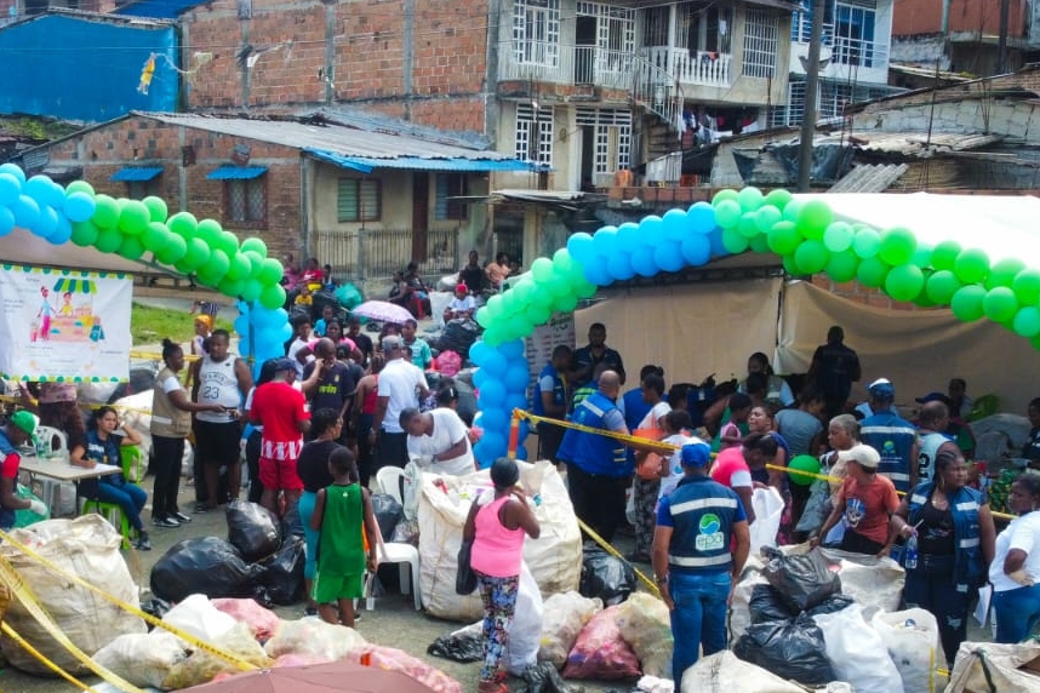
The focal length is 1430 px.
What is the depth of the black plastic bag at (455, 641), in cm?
914.8
